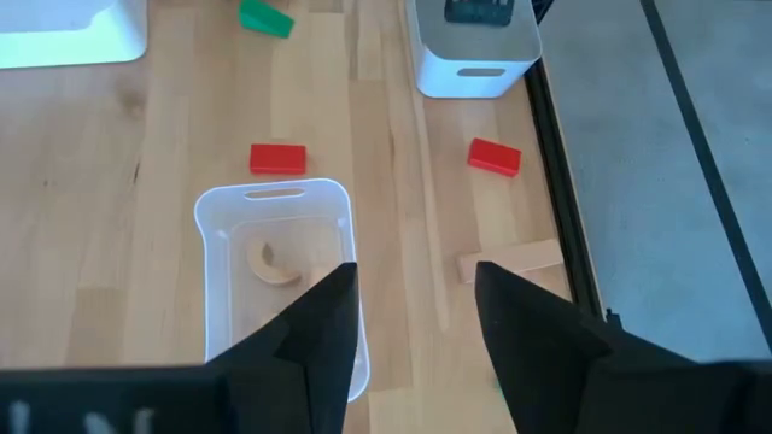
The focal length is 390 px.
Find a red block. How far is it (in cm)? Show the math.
Position in the image: (495, 157)
Edge pixels: (469, 150), (519, 164)
Span in the image = √((519 - 469)² + (164 - 150)²) = 52 px
Real span ≈ 6.3 cm
Depth = focal length · real span / span in the image = 390 · 6.3 / 52 = 47.2 cm
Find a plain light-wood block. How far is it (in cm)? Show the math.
Position in the image: (537, 254)
Edge pixels: (458, 269), (560, 249)
Span in the image = √((560 - 458)² + (269 - 249)²) = 104 px
Real span ≈ 12.3 cm
Depth = focal length · real span / span in the image = 390 · 12.3 / 104 = 46.1 cm
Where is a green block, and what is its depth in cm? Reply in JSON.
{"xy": [263, 22], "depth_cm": 49.2}
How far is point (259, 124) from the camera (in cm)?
46.6
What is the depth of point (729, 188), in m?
1.498
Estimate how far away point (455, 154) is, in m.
0.486
